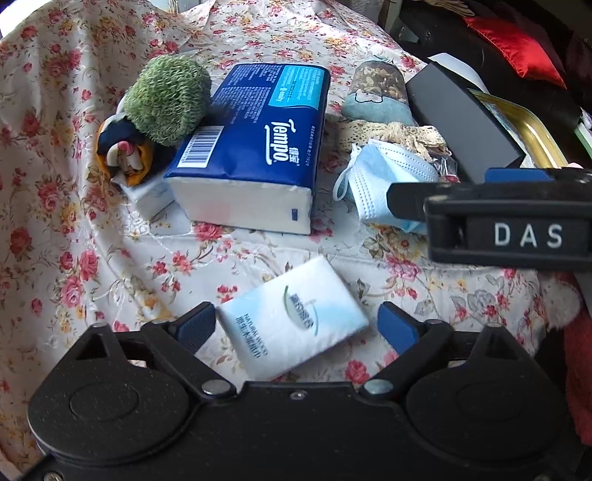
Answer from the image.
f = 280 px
Q: Shifting my gaze from the green fuzzy ball to the small white tissue pack @ x=292, y=322 in this shot, do my eyes move right or left?
A: right
Q: A gripper sweeps horizontally across the image from the right edge to the left edge. Which does it pass first, the blue Tempo tissue pack @ x=259, y=137 or the green fuzzy ball?
A: the blue Tempo tissue pack
Q: Turn the image upside down: which of the small white tissue pack @ x=292, y=322 or the green fuzzy ball would now appear higher?
A: the small white tissue pack
